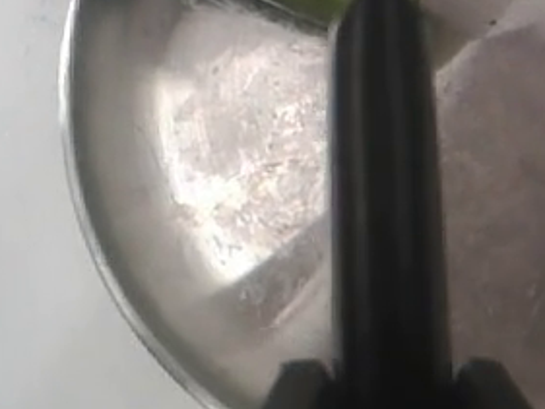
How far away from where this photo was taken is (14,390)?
29.9 cm

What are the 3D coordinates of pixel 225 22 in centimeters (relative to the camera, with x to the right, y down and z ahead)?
(-1.4, -5.5, 29.5)

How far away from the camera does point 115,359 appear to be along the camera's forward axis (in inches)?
11.41

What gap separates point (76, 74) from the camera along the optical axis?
0.973 feet

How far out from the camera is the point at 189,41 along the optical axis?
0.976 ft

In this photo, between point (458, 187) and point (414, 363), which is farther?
point (458, 187)

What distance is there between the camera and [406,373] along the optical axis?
0.359 ft

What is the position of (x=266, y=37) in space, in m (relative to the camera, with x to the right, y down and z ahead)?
(-0.002, -0.050, 0.289)

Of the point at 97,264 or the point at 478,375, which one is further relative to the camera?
the point at 97,264

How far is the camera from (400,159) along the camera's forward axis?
120 millimetres

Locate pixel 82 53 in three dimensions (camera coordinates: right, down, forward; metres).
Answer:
(-0.056, -0.045, 0.297)

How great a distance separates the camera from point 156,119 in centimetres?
29.3

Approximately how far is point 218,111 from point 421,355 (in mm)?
187

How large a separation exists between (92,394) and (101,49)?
0.103m

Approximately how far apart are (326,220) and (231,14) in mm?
73

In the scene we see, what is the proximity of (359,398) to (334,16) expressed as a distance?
0.173 meters

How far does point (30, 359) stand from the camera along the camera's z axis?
11.79 inches

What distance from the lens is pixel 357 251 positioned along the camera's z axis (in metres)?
0.117

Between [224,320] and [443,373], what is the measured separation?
166 mm

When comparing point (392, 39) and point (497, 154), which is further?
point (497, 154)
